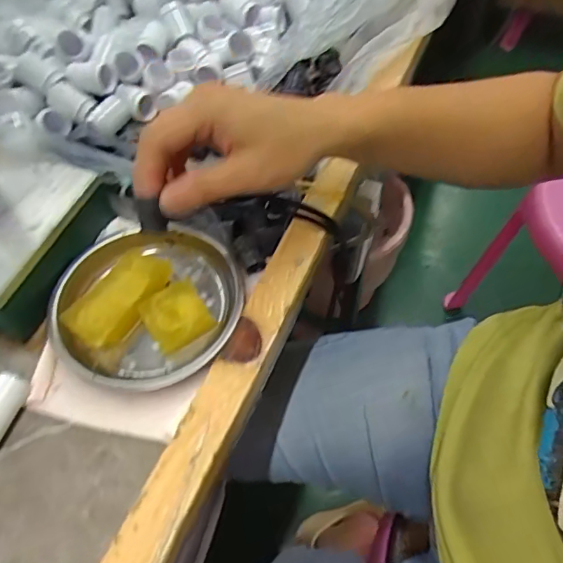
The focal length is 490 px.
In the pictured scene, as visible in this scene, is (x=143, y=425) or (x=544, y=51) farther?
(x=544, y=51)

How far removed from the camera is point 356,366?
43.6 cm

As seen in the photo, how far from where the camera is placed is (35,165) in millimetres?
370

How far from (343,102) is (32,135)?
0.820 ft

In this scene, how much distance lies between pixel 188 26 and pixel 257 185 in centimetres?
26.5

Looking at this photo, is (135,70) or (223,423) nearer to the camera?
(223,423)

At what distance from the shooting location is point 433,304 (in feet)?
3.66

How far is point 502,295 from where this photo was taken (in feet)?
3.03

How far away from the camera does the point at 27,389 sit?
0.31m

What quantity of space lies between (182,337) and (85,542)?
12.9cm

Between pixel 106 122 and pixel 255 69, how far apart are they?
0.14 m

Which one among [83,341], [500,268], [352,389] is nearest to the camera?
[83,341]

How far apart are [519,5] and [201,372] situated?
4.780 feet

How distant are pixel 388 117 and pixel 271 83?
0.15 meters

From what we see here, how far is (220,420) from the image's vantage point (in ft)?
0.93

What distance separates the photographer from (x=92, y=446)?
298mm

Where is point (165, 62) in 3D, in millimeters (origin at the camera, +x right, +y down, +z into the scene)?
(-105, -198, 439)

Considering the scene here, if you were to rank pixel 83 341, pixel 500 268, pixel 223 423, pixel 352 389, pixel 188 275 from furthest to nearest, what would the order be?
pixel 500 268
pixel 352 389
pixel 188 275
pixel 83 341
pixel 223 423

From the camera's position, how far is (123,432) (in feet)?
0.99

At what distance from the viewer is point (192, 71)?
0.44m

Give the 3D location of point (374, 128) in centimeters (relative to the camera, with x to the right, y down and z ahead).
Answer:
(6.2, -10.2, 32.3)

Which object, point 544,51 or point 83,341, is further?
point 544,51

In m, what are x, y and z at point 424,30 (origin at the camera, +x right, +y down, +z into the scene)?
(0.136, -0.238, 0.461)
